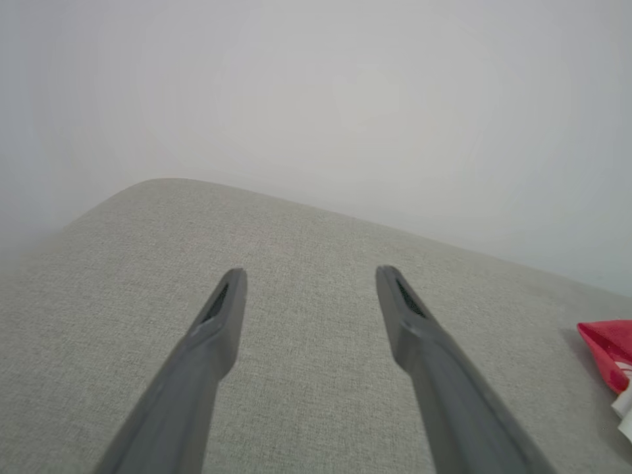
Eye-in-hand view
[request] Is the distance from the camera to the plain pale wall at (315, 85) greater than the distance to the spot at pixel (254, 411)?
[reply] Yes
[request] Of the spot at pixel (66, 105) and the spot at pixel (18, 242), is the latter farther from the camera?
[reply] Yes
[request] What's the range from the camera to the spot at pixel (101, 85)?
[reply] 552 mm
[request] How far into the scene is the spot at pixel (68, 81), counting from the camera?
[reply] 553 mm
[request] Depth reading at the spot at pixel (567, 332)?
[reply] 332 mm
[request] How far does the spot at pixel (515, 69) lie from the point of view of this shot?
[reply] 502 mm
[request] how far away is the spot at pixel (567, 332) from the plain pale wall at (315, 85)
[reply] 482 mm
